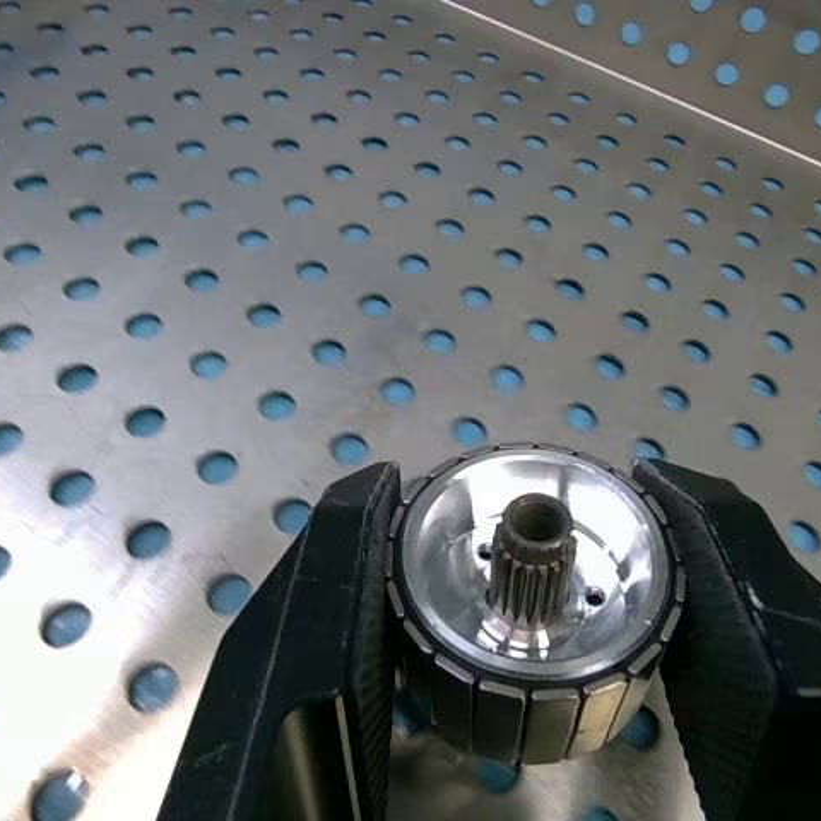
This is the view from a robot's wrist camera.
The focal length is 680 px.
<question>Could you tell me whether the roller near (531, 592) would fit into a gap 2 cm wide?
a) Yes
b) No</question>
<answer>b</answer>
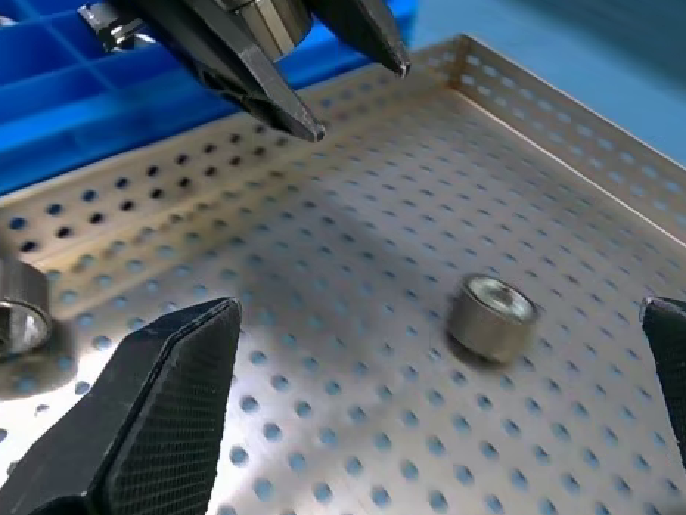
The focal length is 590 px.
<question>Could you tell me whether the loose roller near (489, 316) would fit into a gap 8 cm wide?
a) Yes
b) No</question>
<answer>a</answer>
